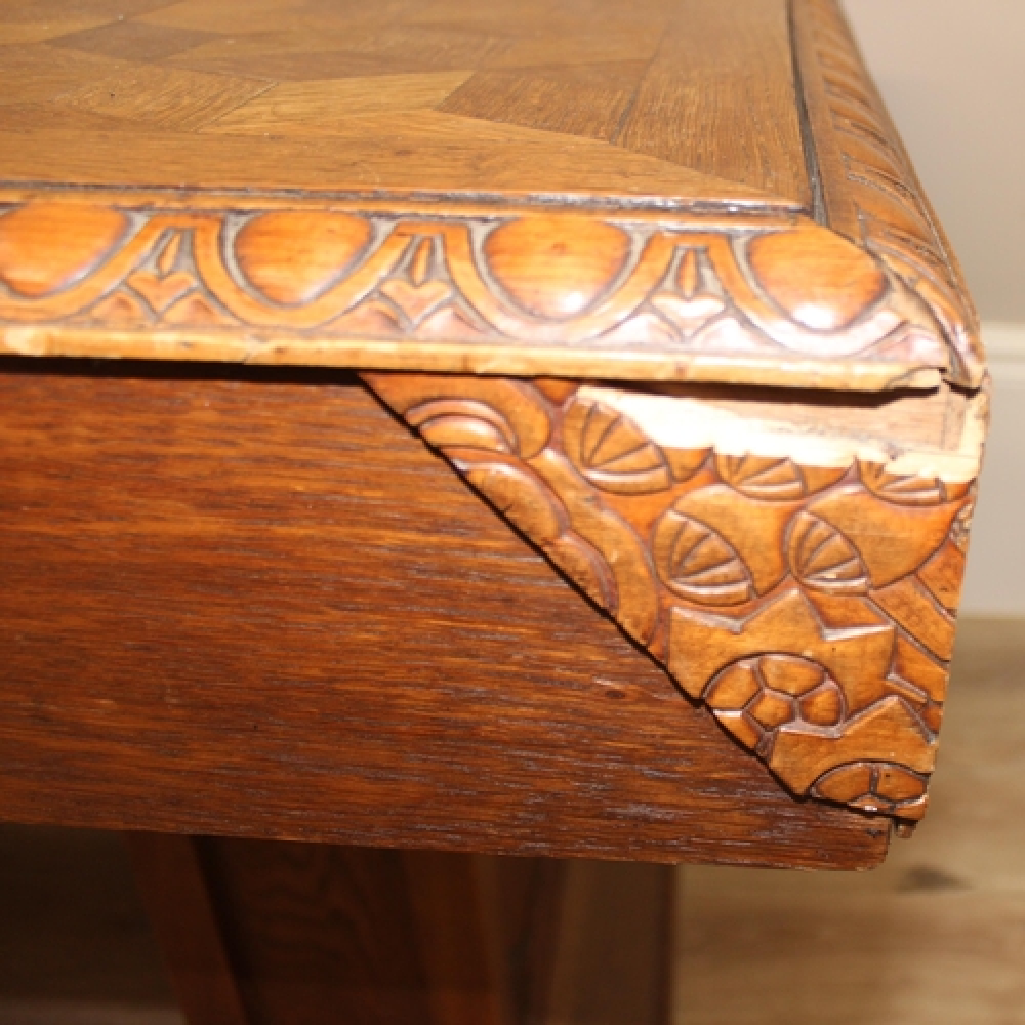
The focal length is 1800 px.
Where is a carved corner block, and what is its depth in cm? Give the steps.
Position in the image: (741, 558)
Edges: (365, 374), (944, 687)
Size in pixels = √((944 - 365)² + (687 - 374)²) = 658 px
True size ≈ 11.5 cm
Depth = focal length × true size / size in pixels = 1800 × 11.5 / 658 = 31.5 cm
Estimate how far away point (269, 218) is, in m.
0.31
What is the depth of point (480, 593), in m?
0.33
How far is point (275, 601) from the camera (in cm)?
33.9
